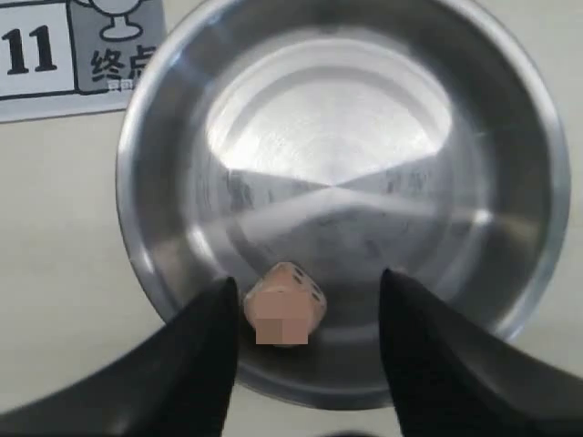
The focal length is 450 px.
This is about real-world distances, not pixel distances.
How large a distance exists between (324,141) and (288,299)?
81 mm

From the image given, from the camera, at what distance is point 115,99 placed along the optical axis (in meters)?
0.230

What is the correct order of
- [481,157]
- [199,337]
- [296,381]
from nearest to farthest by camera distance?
[199,337]
[296,381]
[481,157]

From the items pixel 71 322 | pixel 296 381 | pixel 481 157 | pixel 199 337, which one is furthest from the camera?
pixel 71 322

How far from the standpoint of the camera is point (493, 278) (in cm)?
20.7

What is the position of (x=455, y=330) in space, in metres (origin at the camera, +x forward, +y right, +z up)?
(0.083, 0.030, -0.024)

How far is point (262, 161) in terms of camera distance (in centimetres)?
22.7

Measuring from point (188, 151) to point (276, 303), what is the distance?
0.089 m

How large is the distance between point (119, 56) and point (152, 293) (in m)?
0.122

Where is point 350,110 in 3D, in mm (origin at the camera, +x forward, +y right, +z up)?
(223, 30, 45)

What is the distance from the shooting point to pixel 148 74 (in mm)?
186

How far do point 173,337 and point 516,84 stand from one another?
17.0 centimetres

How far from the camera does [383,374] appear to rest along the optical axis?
0.197m

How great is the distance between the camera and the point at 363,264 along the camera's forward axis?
0.226 metres

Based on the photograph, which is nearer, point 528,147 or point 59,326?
point 528,147

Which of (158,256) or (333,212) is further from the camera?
(333,212)

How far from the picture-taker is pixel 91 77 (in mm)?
230

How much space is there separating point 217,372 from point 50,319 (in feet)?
0.597

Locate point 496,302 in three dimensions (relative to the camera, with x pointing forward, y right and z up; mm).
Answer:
(201, 91, -45)

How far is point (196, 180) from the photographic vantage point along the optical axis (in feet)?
0.747

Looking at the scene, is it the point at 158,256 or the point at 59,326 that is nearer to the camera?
the point at 158,256

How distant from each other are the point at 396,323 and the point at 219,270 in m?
0.142

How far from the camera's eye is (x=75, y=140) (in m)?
0.232
